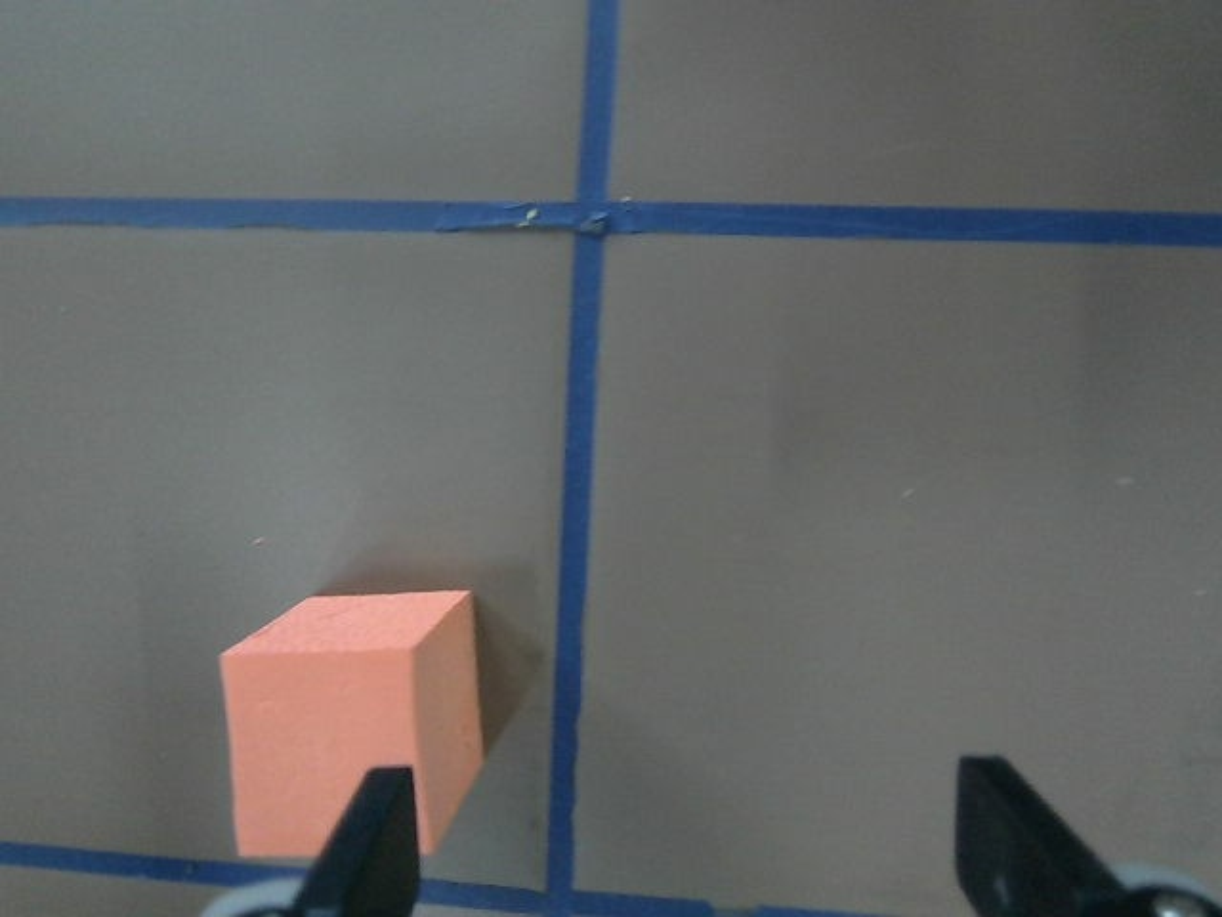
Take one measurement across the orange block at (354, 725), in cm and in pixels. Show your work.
Actual size ≈ 8.0 cm
Edge pixels: (230, 730), (480, 720)
Apparent size = sqrt((480 - 230)^2 + (730 - 720)^2) = 250 px
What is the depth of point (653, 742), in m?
0.304
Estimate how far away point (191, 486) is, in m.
0.307
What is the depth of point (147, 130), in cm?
29.2
